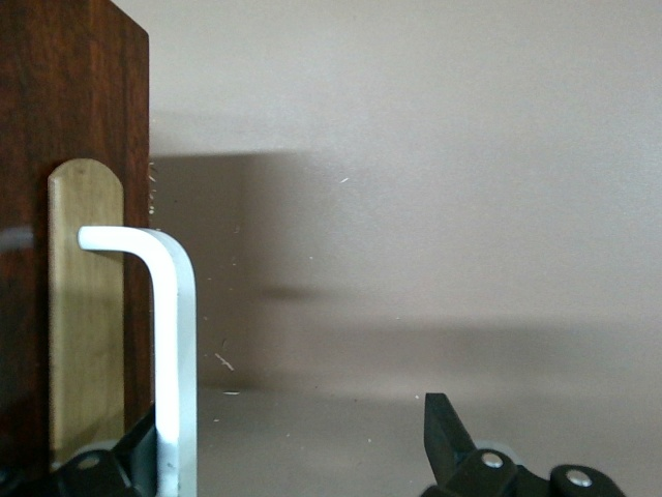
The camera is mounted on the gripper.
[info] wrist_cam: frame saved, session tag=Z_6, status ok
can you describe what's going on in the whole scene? on the left there's a dark reddish-brown wood-grain panel with a lighter rounded strip and a white bent handle on it. black gripper parts poke in along the bottom edge. the rest is a plain greyish surface with soft shadows and a few small bits of debris scattered around.
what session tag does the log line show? the session tag is Z_6.
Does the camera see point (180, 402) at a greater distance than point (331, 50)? No.
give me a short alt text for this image a white bent handle on a dark wood-grain panel, with black gripper fingers at the bottom and a plain grey surface behind.
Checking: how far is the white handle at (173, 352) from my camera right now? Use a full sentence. The estimated depth of the white handle at (173, 352) from the camera is 11.8cm.
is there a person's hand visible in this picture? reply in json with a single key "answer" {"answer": "no"}
